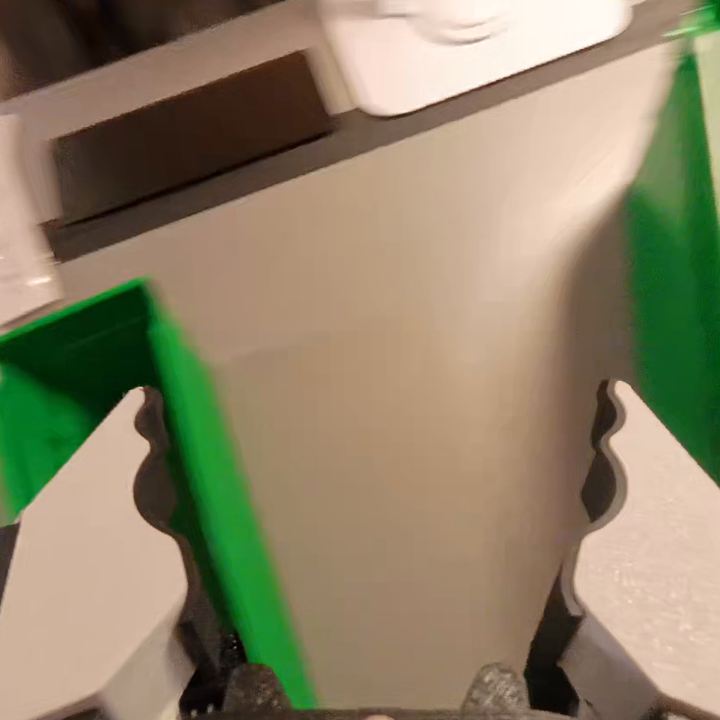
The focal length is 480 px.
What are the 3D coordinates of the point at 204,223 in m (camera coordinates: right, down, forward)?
(-0.125, -0.106, 0.420)

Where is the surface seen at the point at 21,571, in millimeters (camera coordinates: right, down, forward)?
(-52, 33, 72)

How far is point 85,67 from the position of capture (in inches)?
69.73

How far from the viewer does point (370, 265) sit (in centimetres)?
38.4

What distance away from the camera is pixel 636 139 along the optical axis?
0.39 metres

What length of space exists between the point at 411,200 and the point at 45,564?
37.3 cm

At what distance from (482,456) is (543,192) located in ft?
0.70

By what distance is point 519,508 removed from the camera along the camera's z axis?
0.30 m

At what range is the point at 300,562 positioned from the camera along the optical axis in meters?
0.31

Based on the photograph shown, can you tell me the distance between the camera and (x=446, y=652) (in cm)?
27.4

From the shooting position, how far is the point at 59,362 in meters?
0.31

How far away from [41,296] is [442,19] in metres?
0.41

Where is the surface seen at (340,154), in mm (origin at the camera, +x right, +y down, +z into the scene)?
(-13, -164, 427)

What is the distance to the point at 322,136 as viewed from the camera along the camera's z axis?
0.44 m

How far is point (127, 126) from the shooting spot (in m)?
0.47
